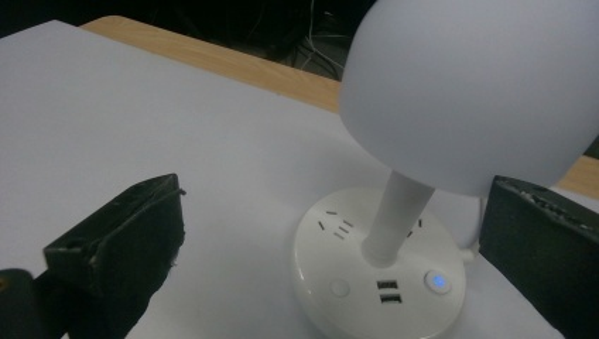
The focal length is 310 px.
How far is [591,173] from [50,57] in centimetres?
67.7

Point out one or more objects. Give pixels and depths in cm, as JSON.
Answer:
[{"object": "white lamp", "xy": [416, 175], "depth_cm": 10.2}, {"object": "lit blue button", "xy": [437, 280], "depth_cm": 19.4}]

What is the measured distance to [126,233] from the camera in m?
0.063

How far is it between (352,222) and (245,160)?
0.423 feet

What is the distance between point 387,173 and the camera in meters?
0.301

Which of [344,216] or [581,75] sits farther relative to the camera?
[344,216]

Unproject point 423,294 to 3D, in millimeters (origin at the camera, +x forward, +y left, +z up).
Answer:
(189, -77, -78)

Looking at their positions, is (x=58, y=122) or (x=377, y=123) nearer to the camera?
(x=377, y=123)

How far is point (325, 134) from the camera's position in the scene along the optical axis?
0.332 meters

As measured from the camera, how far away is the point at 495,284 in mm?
229

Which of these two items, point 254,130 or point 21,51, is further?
point 21,51

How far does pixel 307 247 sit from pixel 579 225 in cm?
15.9

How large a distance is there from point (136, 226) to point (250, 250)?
0.583 feet

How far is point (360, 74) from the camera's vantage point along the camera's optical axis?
0.338 ft

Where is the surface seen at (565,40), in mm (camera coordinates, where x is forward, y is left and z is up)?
(78, -68, 33)

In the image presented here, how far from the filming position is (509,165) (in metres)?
0.085

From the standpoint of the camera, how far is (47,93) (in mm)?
352

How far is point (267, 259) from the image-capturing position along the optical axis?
0.232 metres
